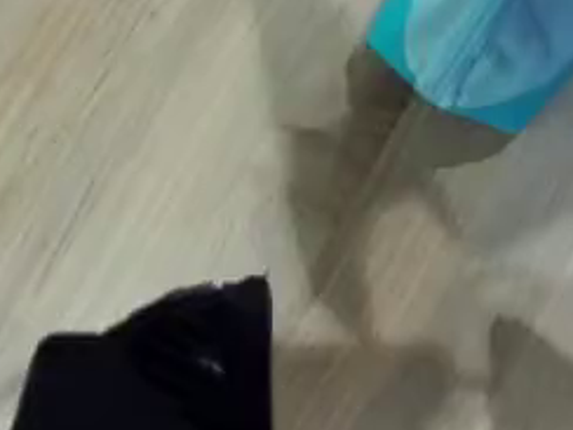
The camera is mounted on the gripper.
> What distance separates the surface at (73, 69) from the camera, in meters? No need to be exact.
Approximately 0.37 m.
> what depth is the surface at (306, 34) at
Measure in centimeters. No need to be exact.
The depth is 38 cm.
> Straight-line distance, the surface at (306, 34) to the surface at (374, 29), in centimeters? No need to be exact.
Around 3 cm, point to point.
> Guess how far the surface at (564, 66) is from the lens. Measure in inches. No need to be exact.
It's about 13 in away.
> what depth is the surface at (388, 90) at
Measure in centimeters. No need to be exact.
Estimated at 37 cm.
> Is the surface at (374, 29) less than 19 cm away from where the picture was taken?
no
